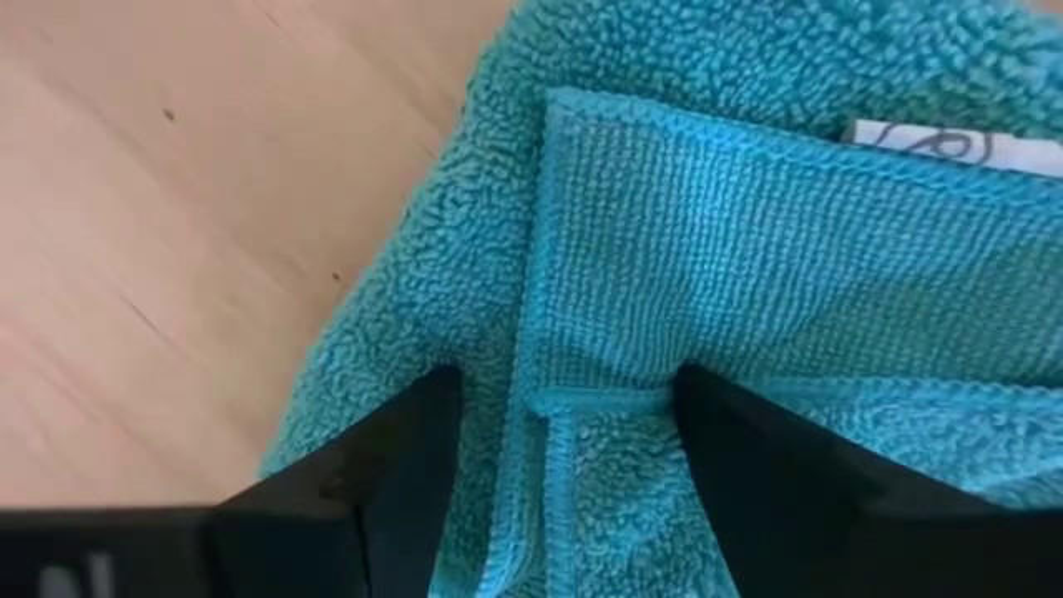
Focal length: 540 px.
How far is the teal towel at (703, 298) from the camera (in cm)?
10.1
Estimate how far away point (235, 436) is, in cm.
12.0
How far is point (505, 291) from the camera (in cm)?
10.4
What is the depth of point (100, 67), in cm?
10.8
